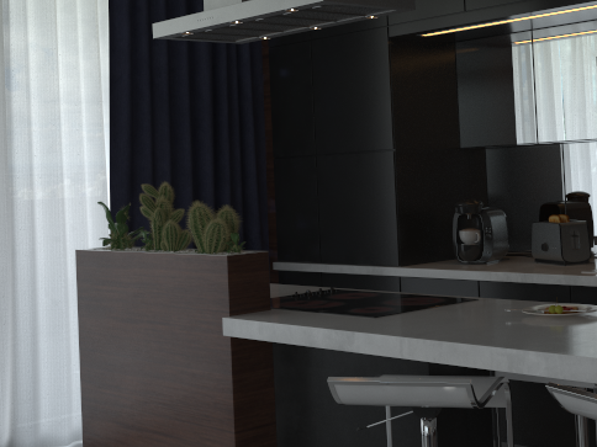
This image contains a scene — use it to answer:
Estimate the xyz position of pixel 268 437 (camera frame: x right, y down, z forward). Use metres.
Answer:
(-0.10, 0.73, 3.82)

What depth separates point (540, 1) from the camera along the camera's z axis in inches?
176

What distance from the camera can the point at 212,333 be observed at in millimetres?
3791

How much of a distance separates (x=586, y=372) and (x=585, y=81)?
2.60 m

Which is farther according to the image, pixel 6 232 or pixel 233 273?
pixel 6 232

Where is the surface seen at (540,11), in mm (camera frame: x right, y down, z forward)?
(1025, -896, 4506)

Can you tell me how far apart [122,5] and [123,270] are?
5.61 feet

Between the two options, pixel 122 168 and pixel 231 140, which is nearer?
pixel 122 168

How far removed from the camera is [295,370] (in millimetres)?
3741

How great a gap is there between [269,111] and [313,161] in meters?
0.47

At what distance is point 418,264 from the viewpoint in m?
5.32

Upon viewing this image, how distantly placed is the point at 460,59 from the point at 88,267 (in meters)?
2.20

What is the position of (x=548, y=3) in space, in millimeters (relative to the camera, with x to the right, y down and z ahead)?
(1043, -921, 4443)

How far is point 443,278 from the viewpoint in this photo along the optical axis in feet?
16.5

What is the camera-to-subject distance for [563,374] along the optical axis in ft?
8.62

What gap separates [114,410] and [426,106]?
2.13 meters

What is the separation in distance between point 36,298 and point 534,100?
2.52 m

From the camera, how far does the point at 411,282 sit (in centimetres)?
518

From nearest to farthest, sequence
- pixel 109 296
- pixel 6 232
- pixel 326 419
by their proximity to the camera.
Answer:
pixel 326 419, pixel 109 296, pixel 6 232

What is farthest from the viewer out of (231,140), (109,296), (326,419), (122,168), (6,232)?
(231,140)

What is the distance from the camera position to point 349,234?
5486mm

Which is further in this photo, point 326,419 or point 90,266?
point 90,266

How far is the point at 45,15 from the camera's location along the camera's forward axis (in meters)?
5.16
